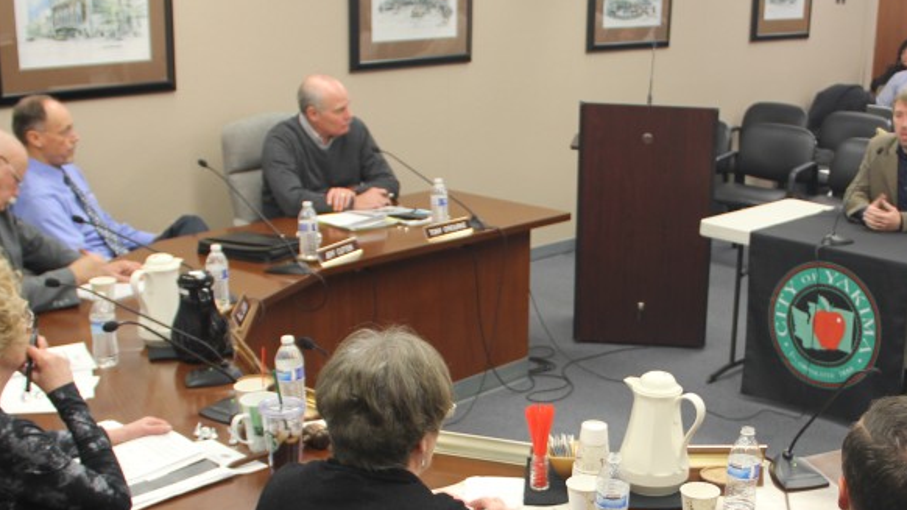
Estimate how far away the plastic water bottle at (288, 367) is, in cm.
285.2
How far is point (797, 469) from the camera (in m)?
2.820
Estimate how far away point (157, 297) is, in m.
3.580
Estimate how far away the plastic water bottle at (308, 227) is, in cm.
445.7
